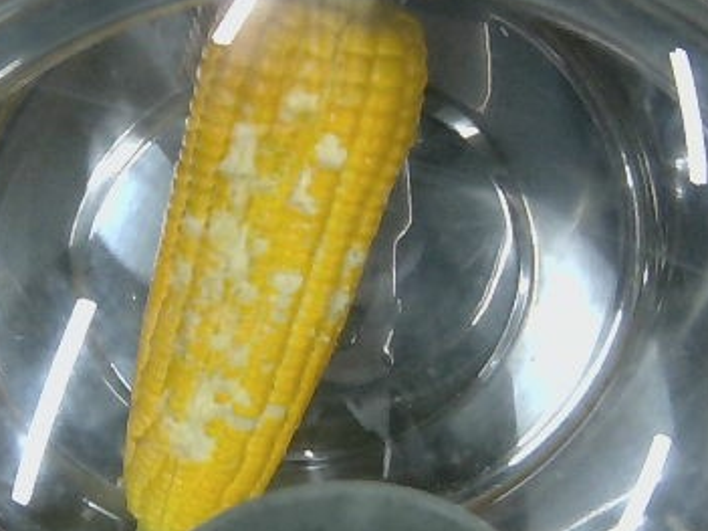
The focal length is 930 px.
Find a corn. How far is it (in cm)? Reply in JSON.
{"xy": [303, 110], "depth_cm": 19.2}
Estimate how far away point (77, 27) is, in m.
0.153
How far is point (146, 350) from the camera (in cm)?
24.0
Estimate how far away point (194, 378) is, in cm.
22.7
